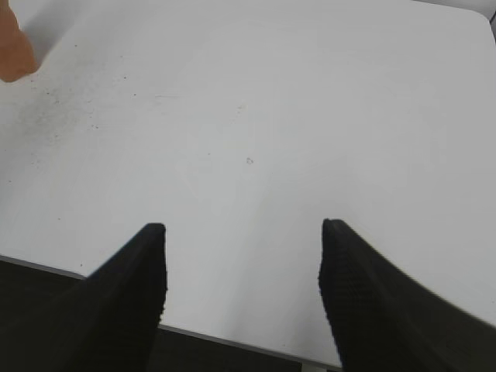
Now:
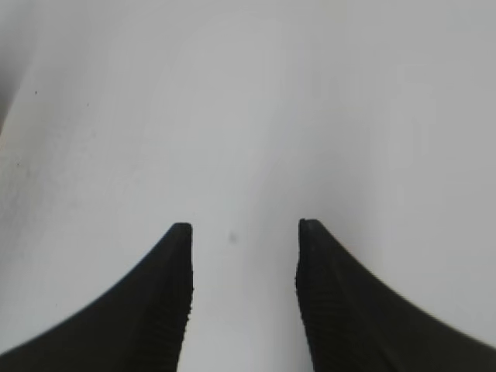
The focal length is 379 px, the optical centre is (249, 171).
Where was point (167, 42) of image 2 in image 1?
[195, 24]
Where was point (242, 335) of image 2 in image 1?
[252, 255]
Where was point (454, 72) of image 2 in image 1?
[453, 63]
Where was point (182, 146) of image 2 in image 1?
[202, 96]
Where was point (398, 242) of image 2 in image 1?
[413, 185]
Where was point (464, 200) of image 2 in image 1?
[474, 156]
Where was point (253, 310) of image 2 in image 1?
[264, 233]
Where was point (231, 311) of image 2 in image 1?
[241, 232]
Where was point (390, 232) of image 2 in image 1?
[404, 176]
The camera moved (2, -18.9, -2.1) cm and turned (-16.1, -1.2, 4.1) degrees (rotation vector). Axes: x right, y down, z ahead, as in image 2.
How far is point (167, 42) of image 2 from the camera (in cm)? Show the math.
Match in image 1: (195, 24)
Lens distortion: small
Without the rotation = (195, 24) rotated by (16.1, 1.2, -4.1) degrees = (178, -112)
Parallax in y = -112 - 42 = -154 px
Pixels from centre = -112 - 171 = -283 px
Depth = (focal length * move down - pixels from centre * move ahead) / parallax = (379 * (-18.9) - (-283) * (-2.1)) / (-154) = (-7163.1 - 594.3) / (-154) = -7757.4 / (-154) = 50.4 cm
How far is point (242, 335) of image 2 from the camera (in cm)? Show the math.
Match in image 1: (252, 255)
Lens distortion: small
Without the rotation = (252, 255) rotated by (16.1, 1.2, -4.1) degrees = (262, 147)
Parallax in y = 147 - 335 = -188 px
Pixels from centre = 147 - 171 = -24 px
Depth = (focal length * move down - pixels from centre * move ahead) / parallax = (379 * (-18.9) - (-24) * (-2.1)) / (-188) = (-7163.1 - 50.4) / (-188) = -7213.5 / (-188) = 38.4 cm
